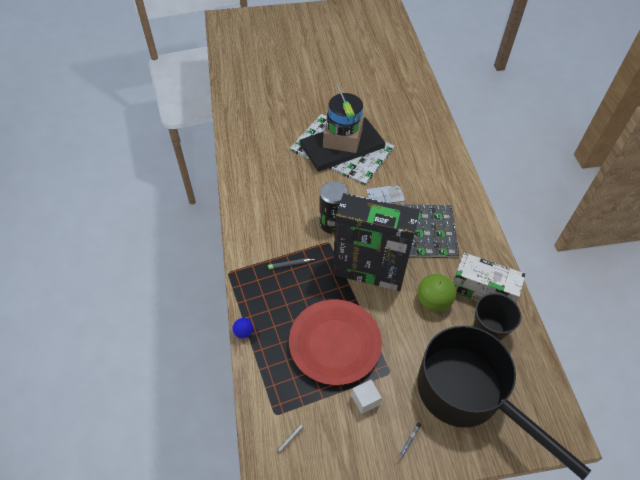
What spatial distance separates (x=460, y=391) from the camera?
1.11 metres

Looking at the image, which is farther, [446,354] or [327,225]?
[327,225]

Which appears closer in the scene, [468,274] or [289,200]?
[468,274]

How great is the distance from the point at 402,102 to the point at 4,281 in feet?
5.41

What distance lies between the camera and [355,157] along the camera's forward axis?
1.46 metres

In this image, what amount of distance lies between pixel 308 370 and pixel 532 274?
1.39 meters

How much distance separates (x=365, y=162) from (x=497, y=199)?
116.3 centimetres

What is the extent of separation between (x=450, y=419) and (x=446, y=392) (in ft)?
0.22

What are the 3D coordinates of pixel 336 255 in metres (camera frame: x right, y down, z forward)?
(0.035, 0.033, 1.200)

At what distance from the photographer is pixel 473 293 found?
3.988 ft

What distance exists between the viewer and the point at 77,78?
112.97 inches

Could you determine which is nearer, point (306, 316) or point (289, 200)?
point (306, 316)

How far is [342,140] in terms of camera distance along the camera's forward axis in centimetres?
142.3

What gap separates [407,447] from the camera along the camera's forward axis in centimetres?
104.2

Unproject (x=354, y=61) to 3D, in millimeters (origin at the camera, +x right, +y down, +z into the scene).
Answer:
(105, -545, 1717)

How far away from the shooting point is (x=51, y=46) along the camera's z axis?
302.2 centimetres

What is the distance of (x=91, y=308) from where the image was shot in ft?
6.89
